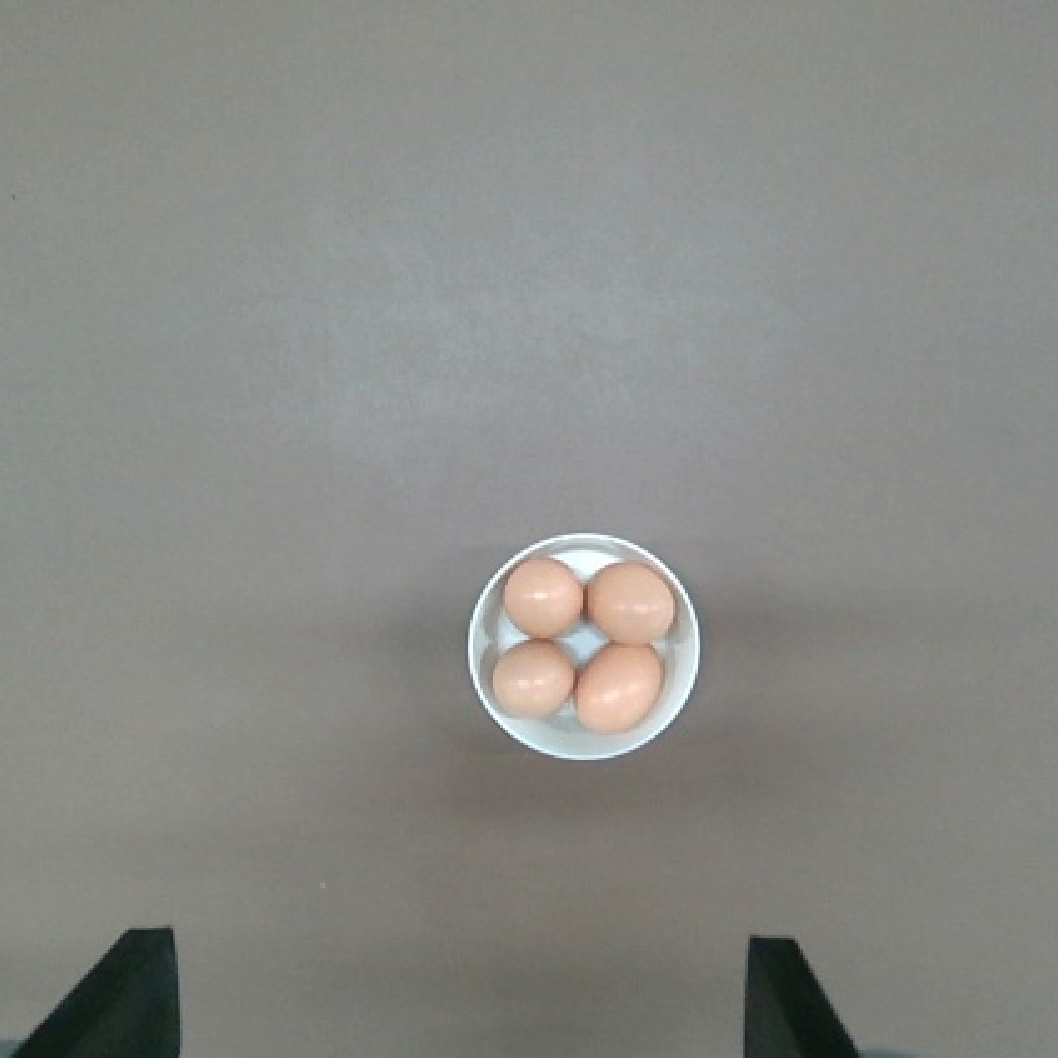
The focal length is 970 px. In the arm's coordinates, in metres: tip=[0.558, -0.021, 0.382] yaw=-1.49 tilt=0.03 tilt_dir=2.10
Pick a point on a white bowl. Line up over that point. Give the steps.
White bowl: pixel (559, 736)
Going straight down, the gripper lands at: (525, 635)
Gap right in the image ≈ 0.016 m
Gap up in the image ≈ -0.057 m
Image right, in the arm's axes = (cos(yaw), sin(yaw)) = (cos(-1.49), sin(-1.49)) = (0.081, -0.997)
Image up, in the arm's axes = (-sin(yaw), cos(yaw)) = (0.997, 0.081)
Move = gap right · image right + gap up · image up = 0.016 · (0.081, -0.997) + (-0.057) · (0.997, 0.081) = (-0.056, -0.021) m
Goal = tip + move = (0.558, -0.021) + (-0.056, -0.021) = (0.502, -0.042) m
Length of the move = √((-0.056)² + (-0.021)²) = 0.060 m
Already lined up (within 0.02 m)? 0.060 ≥ 0.02, so no
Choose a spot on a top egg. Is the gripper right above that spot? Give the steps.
Top egg: pixel (541, 599)
Going straight down, the gripper lands at: (525, 635)
Gap right in the image ≈ 0.009 m
Gap up in the image ≈ 0.019 m
Image right, in the arm's axes = (cos(yaw), sin(yaw)) = (cos(-1.49), sin(-1.49)) = (0.081, -0.997)
Image up, in the arm's axes = (-sin(yaw), cos(yaw)) = (0.997, 0.081)
Move = gap right · image right + gap up · image up = 0.009 · (0.081, -0.997) + 0.019 · (0.997, 0.081) = (0.020, -0.007) m
Goal = tip + move = (0.558, -0.021) + (0.020, -0.007) = (0.578, -0.028) m
Length of the move = √(0.020² + (-0.007)²) = 0.021 m
Lined up (within 0.02 m)? 0.021 ≥ 0.02, so no
